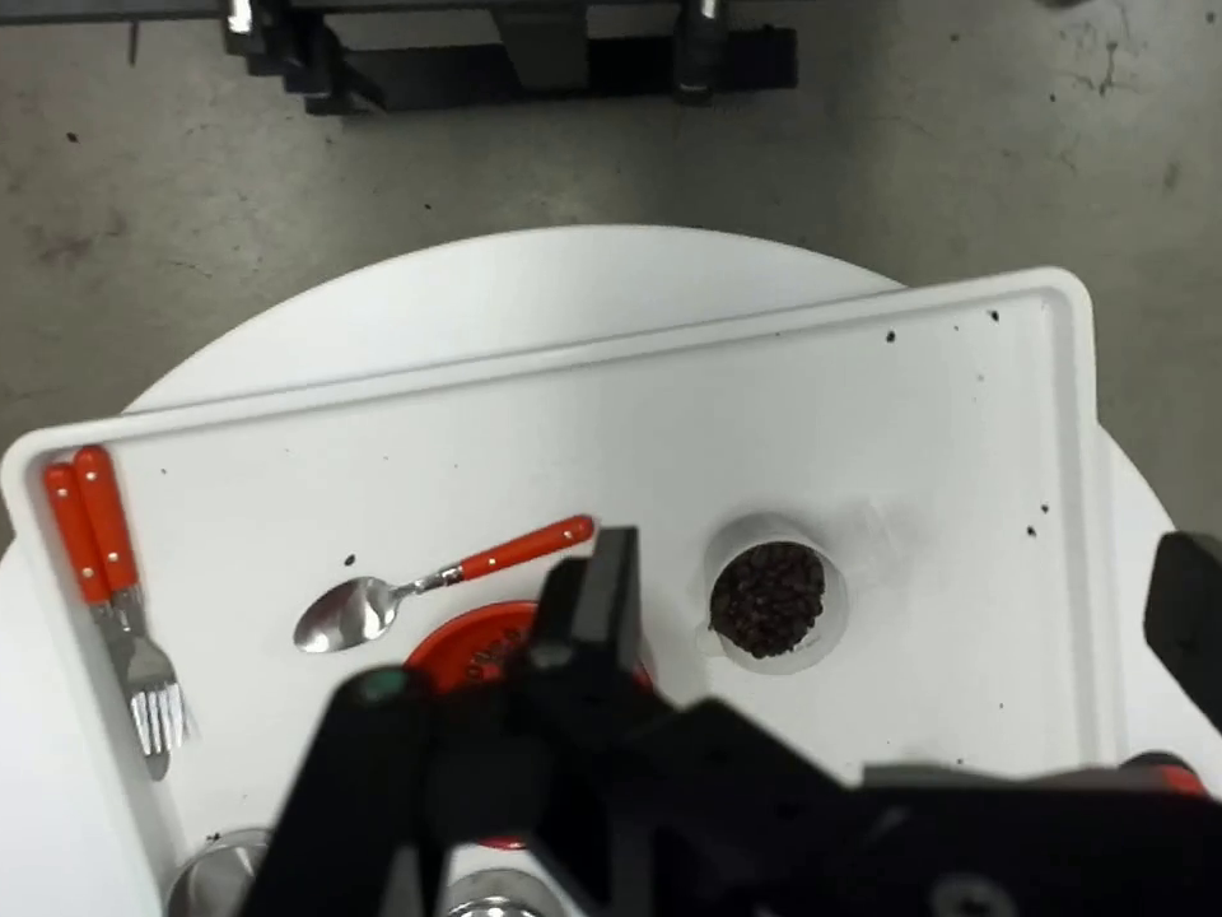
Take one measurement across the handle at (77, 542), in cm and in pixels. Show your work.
Physical span ~ 8.9 cm
Edge pixels: (55, 462), (95, 602)
Span in the image = sqrt((95 - 55)**2 + (602 - 462)**2) = 146 px
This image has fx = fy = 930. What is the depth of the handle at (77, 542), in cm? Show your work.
Distance from the camera = focal length * physical span / span in the image = 930 * 8.9 / 146 = 56.7 cm
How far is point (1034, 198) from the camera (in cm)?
133.9
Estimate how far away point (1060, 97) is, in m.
1.31
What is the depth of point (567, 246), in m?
0.56
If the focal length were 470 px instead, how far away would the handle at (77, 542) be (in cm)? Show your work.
Distance from the camera = focal length * physical span / span in the image = 470 * 8.9 / 146 = 28.7 cm
